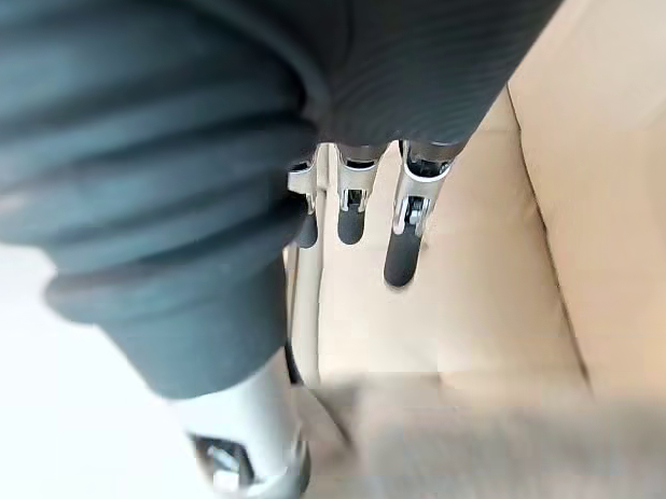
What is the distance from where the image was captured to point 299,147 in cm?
5.8

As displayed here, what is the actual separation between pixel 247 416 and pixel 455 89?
0.264 feet

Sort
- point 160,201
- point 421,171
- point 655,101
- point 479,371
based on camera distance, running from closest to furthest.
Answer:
point 160,201 → point 421,171 → point 655,101 → point 479,371

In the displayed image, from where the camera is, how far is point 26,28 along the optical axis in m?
0.033

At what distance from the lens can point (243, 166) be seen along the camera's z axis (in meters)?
0.050

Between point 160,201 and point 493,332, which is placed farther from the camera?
point 493,332

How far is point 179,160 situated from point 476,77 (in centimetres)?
6.1

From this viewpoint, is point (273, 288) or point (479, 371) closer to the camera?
point (273, 288)

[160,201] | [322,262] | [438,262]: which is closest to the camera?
[160,201]

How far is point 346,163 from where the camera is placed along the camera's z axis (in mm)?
145

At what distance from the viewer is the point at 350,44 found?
0.056m

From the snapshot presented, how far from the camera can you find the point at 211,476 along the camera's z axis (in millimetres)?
63

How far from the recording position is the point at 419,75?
6.7 cm

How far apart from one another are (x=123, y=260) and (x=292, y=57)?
0.129 ft

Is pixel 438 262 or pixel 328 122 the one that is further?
pixel 438 262

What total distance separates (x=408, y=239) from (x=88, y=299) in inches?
4.98

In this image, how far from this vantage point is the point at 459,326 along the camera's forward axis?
1.489ft

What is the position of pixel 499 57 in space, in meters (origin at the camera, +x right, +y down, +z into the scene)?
(0.033, -0.038, 0.067)

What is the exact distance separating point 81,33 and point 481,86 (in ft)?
0.234

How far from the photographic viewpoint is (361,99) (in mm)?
69

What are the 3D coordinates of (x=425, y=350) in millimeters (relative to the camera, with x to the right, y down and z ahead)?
(131, 145, 460)

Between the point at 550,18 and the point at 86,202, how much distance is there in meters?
0.086

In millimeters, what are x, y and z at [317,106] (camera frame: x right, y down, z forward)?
(-3, -26, 62)
